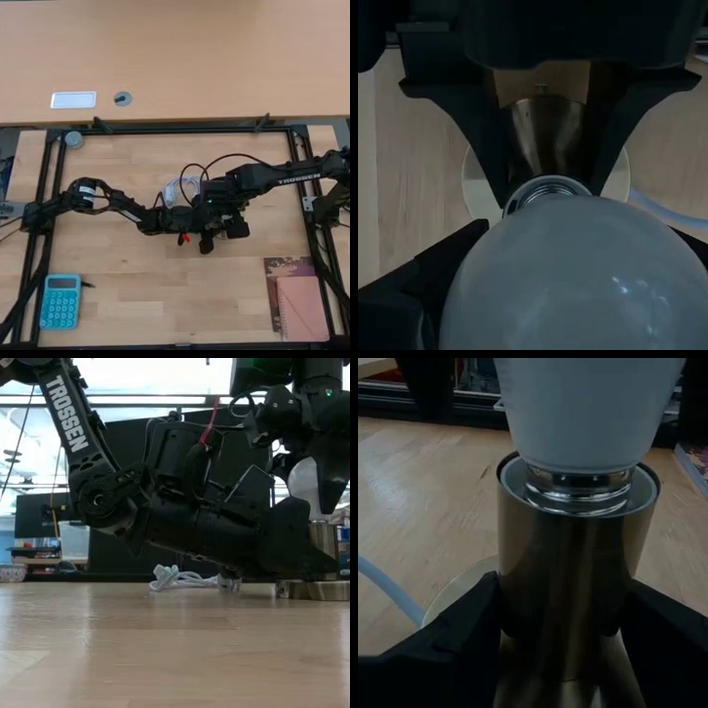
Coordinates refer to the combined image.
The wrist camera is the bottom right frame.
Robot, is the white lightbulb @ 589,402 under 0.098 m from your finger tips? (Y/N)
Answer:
Y
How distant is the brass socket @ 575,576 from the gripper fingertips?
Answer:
The fingertips are 0.038 m from the brass socket @ 575,576.
